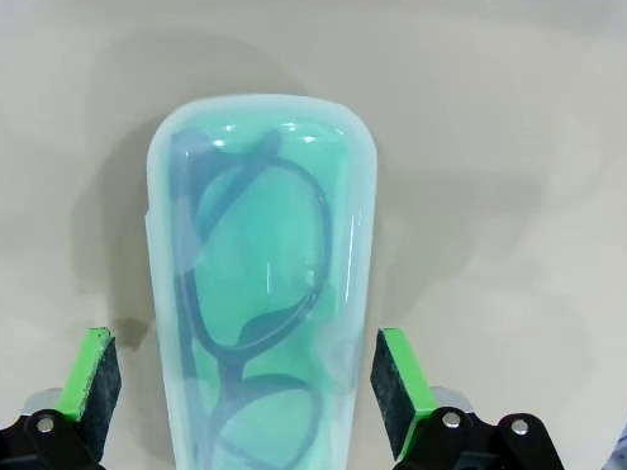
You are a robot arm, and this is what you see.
The distance from the camera to point (516,279) comes out to 0.178m.
The depth of point (564,327) is 0.195m.
The camera depth at point (352,10) is 0.130m.
Taking point (530,435) as the reference, point (105,293) is farther away by 0.051m.
The estimated depth of point (79,229) from the camera is 0.133m.
